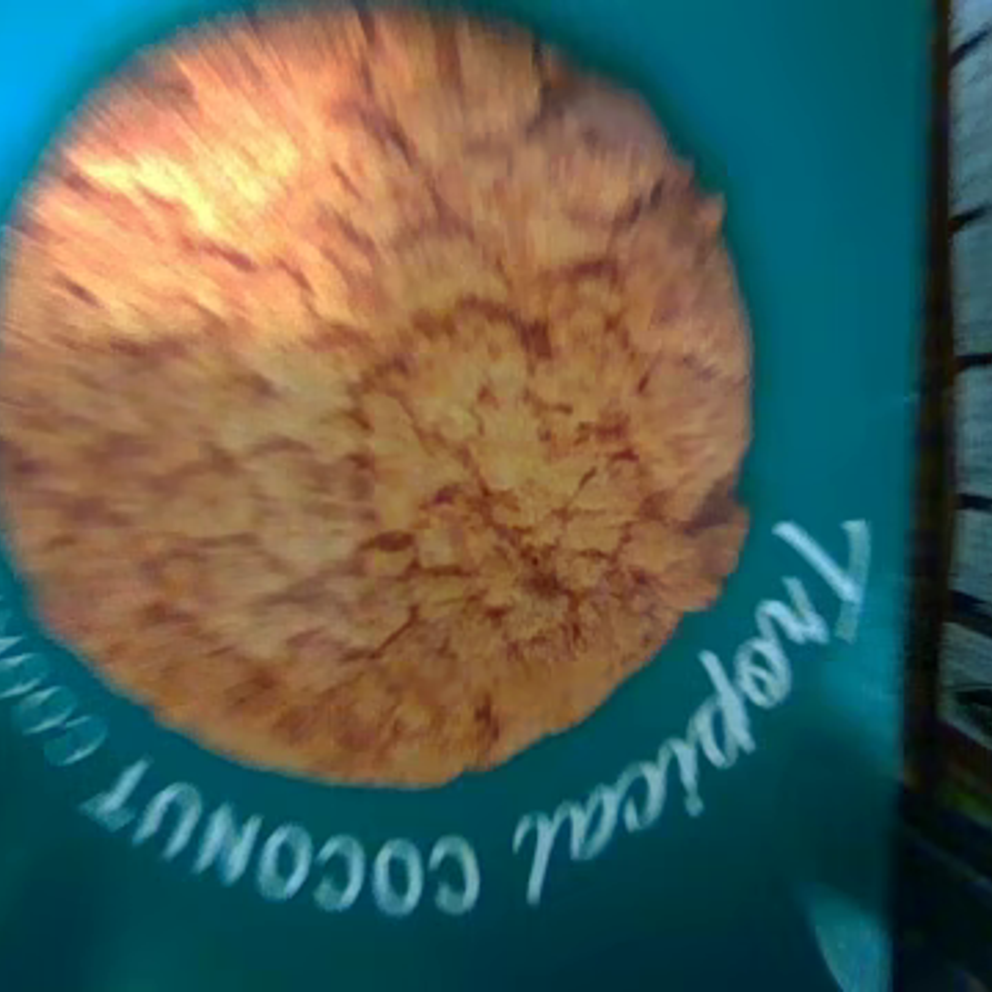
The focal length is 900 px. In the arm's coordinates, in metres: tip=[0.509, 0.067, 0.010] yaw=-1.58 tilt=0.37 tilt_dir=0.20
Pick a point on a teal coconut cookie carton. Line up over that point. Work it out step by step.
Teal coconut cookie carton: pixel (395, 301)
Where the gripper would land: (372, 813)
Gap right in the picture ≈ 0.004 m
Gap up in the picture ≈ 0.050 m
Picture right, in the arm's axes = (cos(yaw), sin(yaw)) = (cos(-1.58), sin(-1.58)) = (-0.009, -1.000)
Picture up, in the arm's axes = (-sin(yaw), cos(yaw)) = (1.000, -0.009)
Move = gap right × picture right + gap up × picture up = 0.004 × (-0.009, -1.000) + 0.050 × (1.000, -0.009) = (0.050, -0.004) m
Goal = tip + move = (0.509, 0.067) + (0.050, -0.004) = (0.559, 0.063) m
Length of the move = √(0.050² + (-0.004)²) = 0.050 m
Lined up to begin with (within 0.02 m)? 0.050 ≥ 0.02, so no
